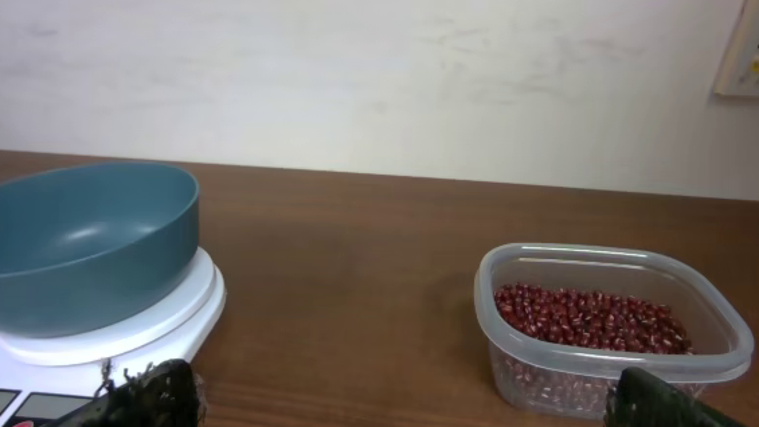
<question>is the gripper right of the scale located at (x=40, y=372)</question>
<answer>Yep</answer>
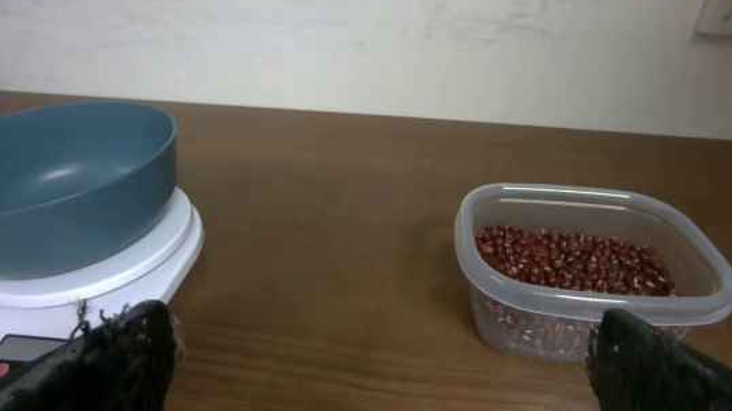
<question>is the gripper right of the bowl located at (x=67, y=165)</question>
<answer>Yep</answer>
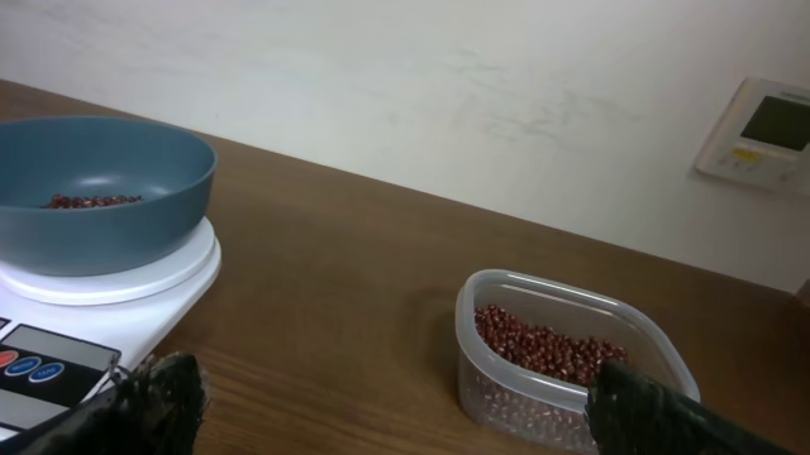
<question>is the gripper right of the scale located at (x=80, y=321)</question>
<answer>Yep</answer>
